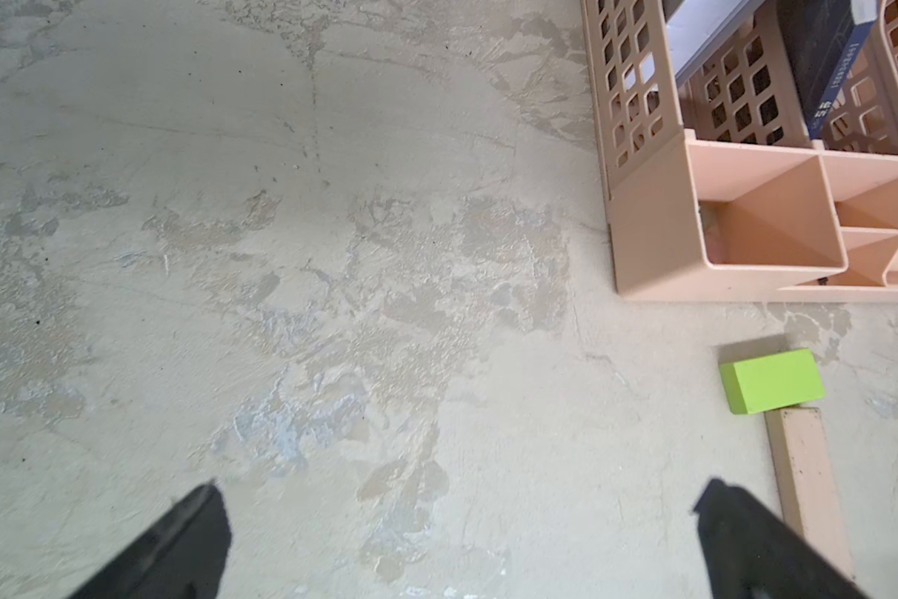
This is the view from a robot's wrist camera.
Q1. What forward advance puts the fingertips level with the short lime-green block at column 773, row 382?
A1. About 17.7 cm.

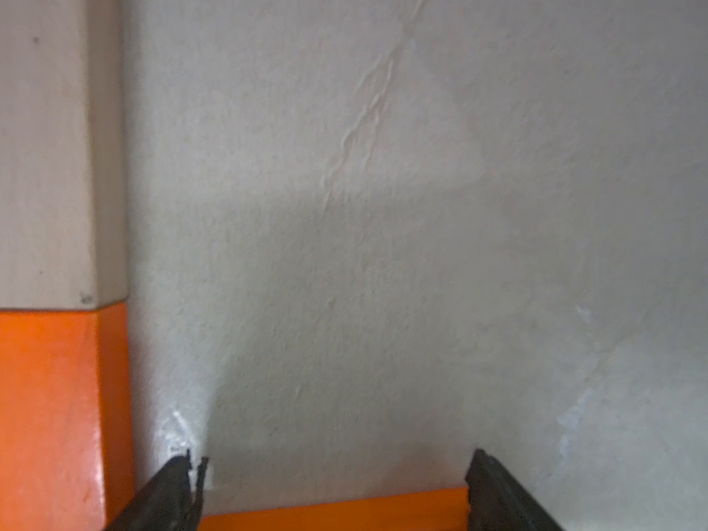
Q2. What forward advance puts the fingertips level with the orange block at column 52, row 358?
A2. About 0.8 cm.

